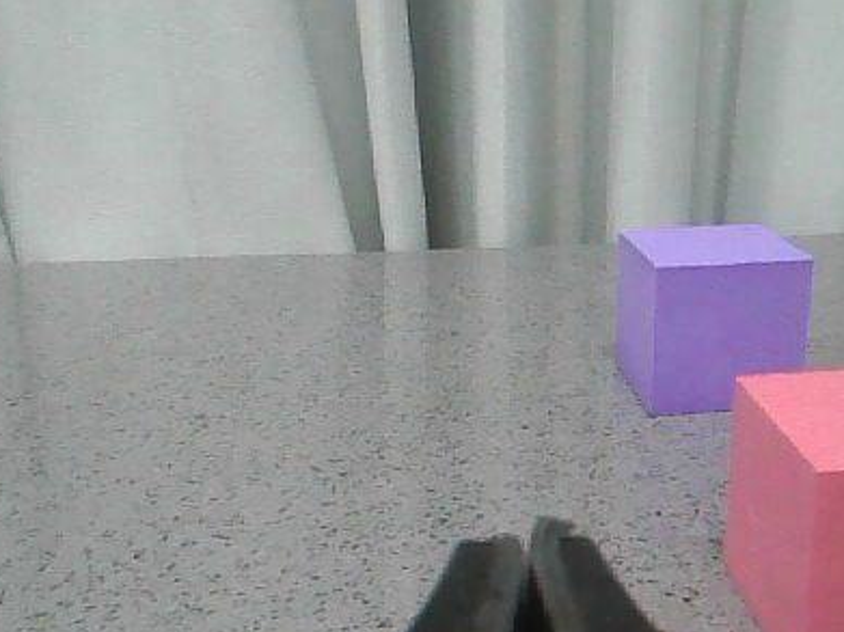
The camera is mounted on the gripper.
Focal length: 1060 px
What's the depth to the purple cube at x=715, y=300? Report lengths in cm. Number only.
39.3
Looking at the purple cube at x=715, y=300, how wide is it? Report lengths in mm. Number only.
79
